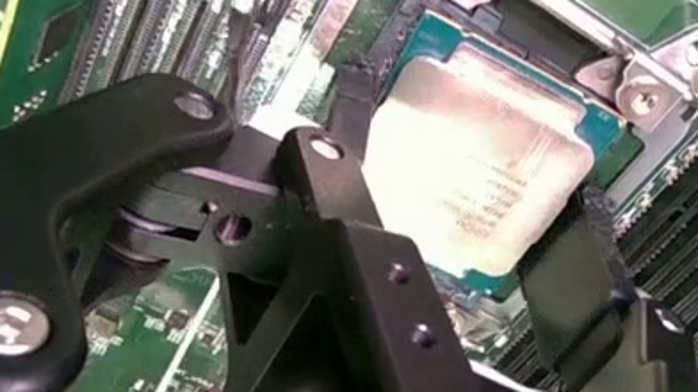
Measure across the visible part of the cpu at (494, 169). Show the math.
True size ≈ 4.0 cm
Edge pixels: (381, 105), (559, 207)
Apparent size = √((559 − 381)² + (207 − 105)²) = 205 px
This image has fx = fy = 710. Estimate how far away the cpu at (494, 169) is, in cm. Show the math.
Distance from the camera = focal length × true size / apparent size = 710 × 4.0 / 205 = 13.9 cm
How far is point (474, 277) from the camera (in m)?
0.153
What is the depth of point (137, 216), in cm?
10.0
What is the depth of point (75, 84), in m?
0.144
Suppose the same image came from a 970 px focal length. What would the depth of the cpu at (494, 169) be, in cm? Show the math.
Distance from the camera = focal length × true size / apparent size = 970 × 4.0 / 205 = 18.9 cm
